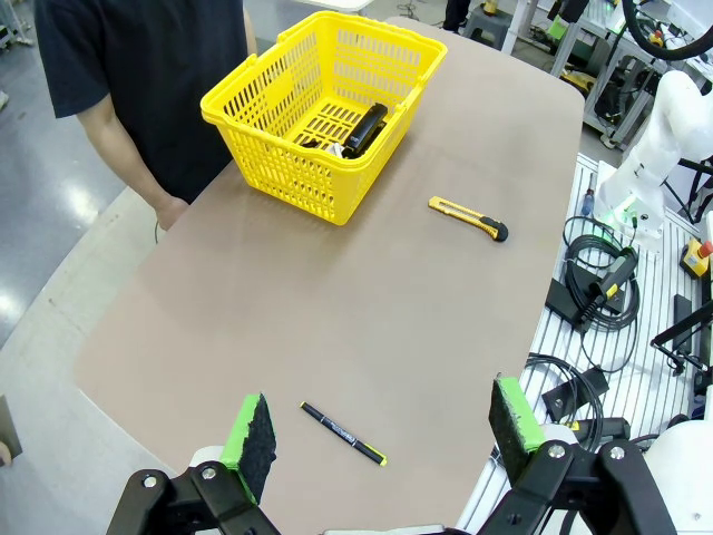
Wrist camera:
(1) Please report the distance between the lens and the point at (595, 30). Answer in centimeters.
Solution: 156.4 cm
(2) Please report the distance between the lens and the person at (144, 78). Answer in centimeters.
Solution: 56.3 cm
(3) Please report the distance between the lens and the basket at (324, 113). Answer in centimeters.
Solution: 75.9 cm
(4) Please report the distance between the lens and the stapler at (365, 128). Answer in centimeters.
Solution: 68.2 cm
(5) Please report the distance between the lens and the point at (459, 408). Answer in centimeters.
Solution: 51.7 cm
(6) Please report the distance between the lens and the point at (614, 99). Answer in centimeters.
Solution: 198.9 cm
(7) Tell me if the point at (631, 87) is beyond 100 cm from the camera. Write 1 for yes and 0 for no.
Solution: 1
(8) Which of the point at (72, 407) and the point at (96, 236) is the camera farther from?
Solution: the point at (96, 236)
